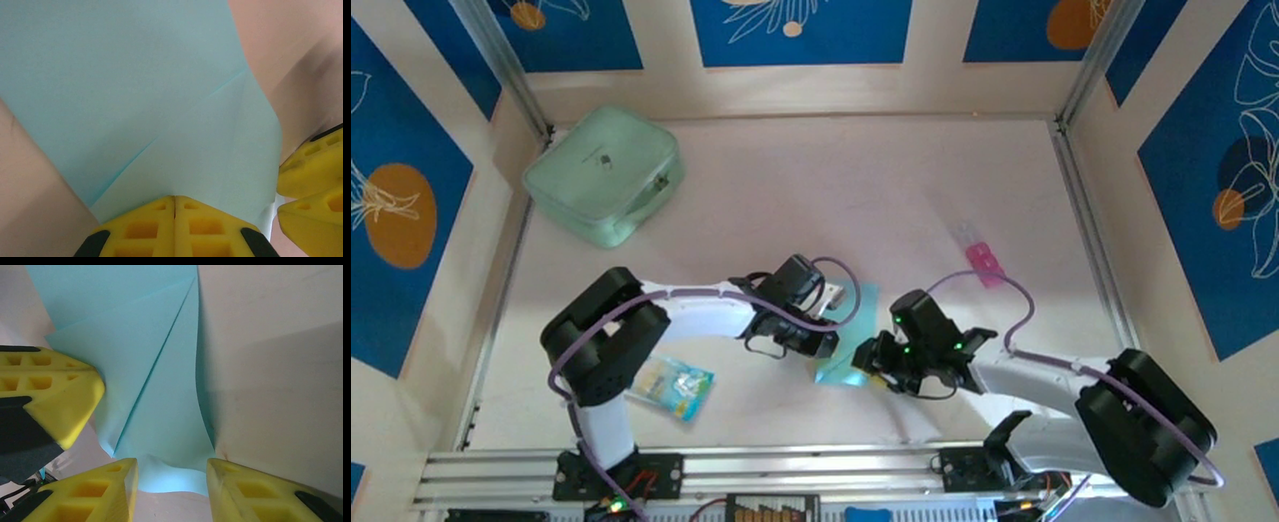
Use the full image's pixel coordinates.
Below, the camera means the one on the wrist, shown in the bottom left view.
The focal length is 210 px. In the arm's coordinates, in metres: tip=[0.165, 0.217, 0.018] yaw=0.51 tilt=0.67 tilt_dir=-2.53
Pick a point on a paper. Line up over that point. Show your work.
Paper: at (160, 399)
Where the gripper would land: (184, 457)
Error right in the picture ≈ -0.014 m
Error up in the picture ≈ 0.028 m
Picture right, in the arm's axes = (cos(yaw), sin(yaw)) = (cos(0.51), sin(0.51)) = (0.873, 0.488)
Picture up, in the arm's axes = (-sin(yaw), cos(yaw)) = (-0.488, 0.873)
Move = error right · picture right + error up · picture up = -0.014 · (0.873, 0.488) + 0.028 · (-0.488, 0.873) = (-0.026, 0.018) m
Goal = tip + move = (0.165, 0.217) + (-0.026, 0.018) = (0.139, 0.235) m
Distance to move = √((-0.026)² + 0.018²) = 0.032 m
Lined up to begin with (within 0.02 m)? 0.032 ≥ 0.02, so no
